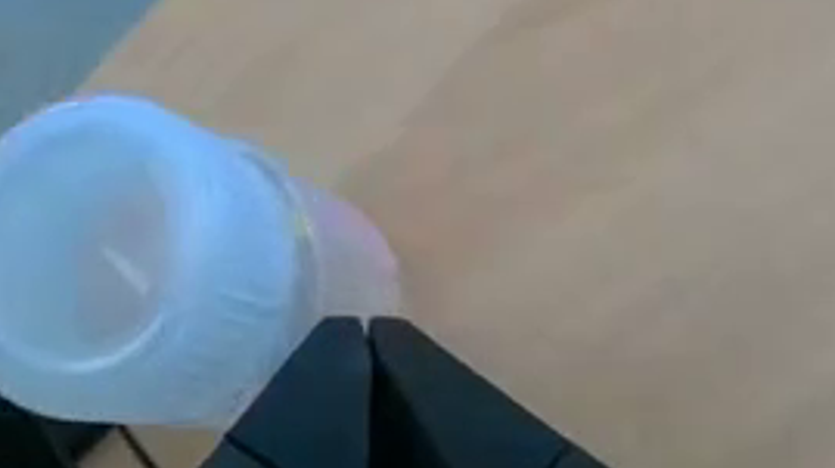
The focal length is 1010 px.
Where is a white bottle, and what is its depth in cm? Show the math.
Pixel: (156, 261)
Endpoints: (104, 418), (228, 141)
Span in pixels = √((228 − 104)² + (418 − 141)²) = 303 px
Real span ≈ 3.2 cm
Distance from the camera = focal length × real span / span in pixels = 1010 × 3.2 / 303 = 10.7 cm
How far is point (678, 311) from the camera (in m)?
0.131
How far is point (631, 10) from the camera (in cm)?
14.0
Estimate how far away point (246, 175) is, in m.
0.110
